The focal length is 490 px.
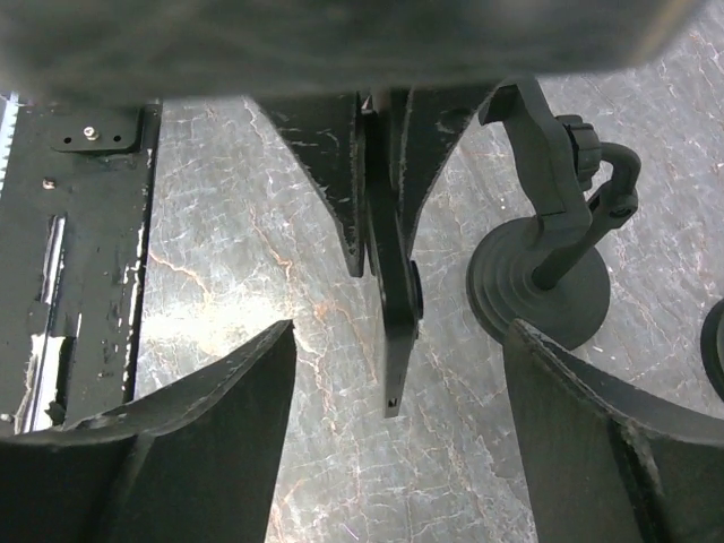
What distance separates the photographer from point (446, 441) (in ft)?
1.131

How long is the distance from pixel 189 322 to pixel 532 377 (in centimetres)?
31.9

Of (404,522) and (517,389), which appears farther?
(404,522)

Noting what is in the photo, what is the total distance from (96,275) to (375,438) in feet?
0.814

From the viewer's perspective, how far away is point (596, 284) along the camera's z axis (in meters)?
0.365

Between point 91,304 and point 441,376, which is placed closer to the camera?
point 441,376

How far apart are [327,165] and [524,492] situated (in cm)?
30.5

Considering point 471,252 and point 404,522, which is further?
point 471,252

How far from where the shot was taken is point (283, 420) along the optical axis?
13.2 centimetres

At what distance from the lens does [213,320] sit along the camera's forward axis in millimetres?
382

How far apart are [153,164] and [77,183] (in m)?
0.061

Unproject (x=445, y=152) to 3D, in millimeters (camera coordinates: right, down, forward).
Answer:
(20, -29, 117)

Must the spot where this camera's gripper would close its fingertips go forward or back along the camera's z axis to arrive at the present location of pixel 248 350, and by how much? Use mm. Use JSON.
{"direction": "back", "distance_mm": 31}

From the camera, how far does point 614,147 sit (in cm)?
20.5

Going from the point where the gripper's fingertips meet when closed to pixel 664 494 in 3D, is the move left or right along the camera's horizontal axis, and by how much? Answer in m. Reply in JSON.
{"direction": "right", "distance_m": 0.024}

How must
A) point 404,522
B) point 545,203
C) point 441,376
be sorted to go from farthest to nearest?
point 441,376
point 404,522
point 545,203

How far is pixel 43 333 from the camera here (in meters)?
0.379

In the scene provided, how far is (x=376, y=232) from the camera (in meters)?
0.123

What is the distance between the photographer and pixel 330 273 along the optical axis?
0.391m

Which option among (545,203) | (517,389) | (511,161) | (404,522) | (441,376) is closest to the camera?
(517,389)

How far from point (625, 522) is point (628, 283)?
0.362 metres

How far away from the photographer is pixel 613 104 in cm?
43.6

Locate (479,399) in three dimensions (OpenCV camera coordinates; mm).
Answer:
(87, 95, 353)

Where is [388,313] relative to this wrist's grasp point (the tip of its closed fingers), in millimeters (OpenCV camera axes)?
(-5, -7, -33)

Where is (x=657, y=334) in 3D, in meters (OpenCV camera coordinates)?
(0.233, 0.049, 0.364)

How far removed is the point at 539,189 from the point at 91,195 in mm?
367

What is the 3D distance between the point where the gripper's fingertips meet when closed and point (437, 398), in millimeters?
224
